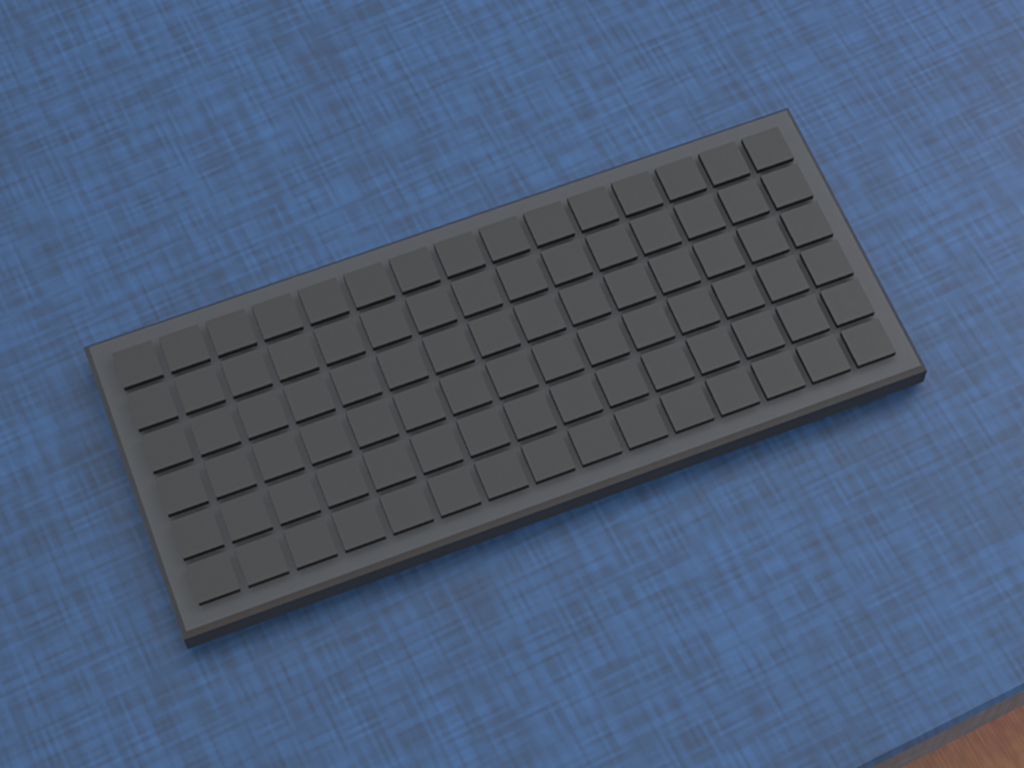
How far off is the spot at x=581, y=465 from the keyboard located at x=495, y=373?
A) 8.9 cm
B) 2.8 cm
C) 5.0 cm
D) 15.9 cm
Answer: C) 5.0 cm
How far away from the viewer does the keyboard located at x=495, y=373 sit?
A) 41.2 cm
B) 87.6 cm
Answer: B) 87.6 cm
Tell me the distance from the viewpoint to the spot at x=331, y=367.
A) 188.7 cm
B) 864.2 cm
C) 403.8 cm
D) 88.2 cm
Answer: D) 88.2 cm
Give me the range from the camera to the spot at x=507, y=375.
A) 58.5 cm
B) 87.6 cm
Answer: B) 87.6 cm
Give the depth of the spot at x=324, y=321 relative to the camera.
A) 89.0 cm
B) 141.2 cm
Answer: A) 89.0 cm
